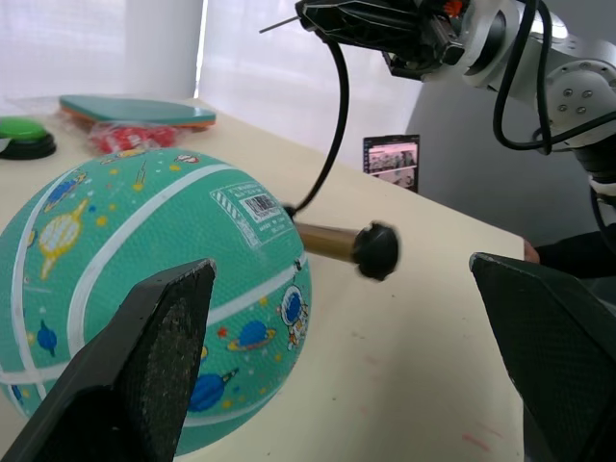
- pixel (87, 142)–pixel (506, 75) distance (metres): 0.556
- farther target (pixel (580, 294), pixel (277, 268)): pixel (277, 268)
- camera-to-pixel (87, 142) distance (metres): 0.558
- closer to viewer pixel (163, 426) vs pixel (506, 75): pixel (163, 426)
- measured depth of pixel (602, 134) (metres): 0.272
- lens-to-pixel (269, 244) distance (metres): 0.174
